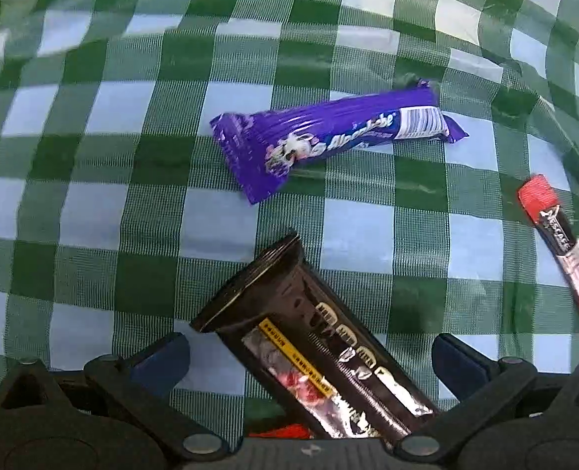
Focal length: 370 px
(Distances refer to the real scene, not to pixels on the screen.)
> Distance, the spot at x=512, y=65 to the spot at x=133, y=179?
approx 9.0 in
> From where this photo was taken, how far away is the spot at x=342, y=55?
That's 6.8 in.
> How far does the camera sit from the spot at x=396, y=155?
I'd say 6.5 in.
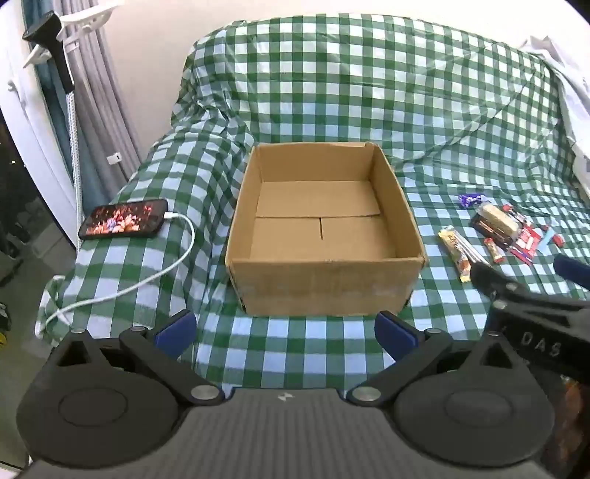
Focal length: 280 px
> Distance, the spot at x=462, y=112 to the spot at x=221, y=42?
approx 25.9 in
> From where this photo was taken, how far away is the spot at x=462, y=112?
That's 22.3 in.
> How far does the camera sit from the spot at x=409, y=102?
I'd say 23.0 in.
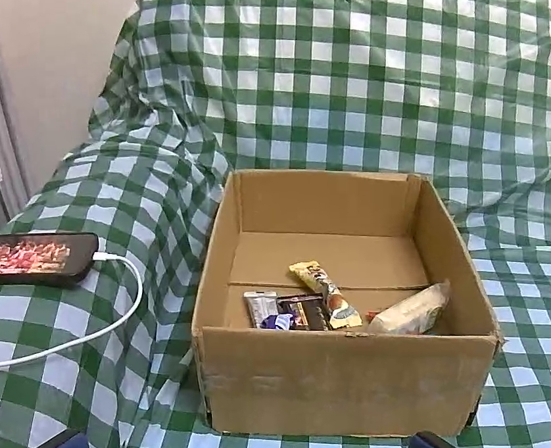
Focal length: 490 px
> Distance, the spot at x=158, y=150 to the spot at x=495, y=12?
approx 24.1 in
> From where this photo was taken, how far away is the spot at x=81, y=316?
That's 16.1 in.
> How far does the camera sit from the spot at x=495, y=12?
I'd say 29.0 in.
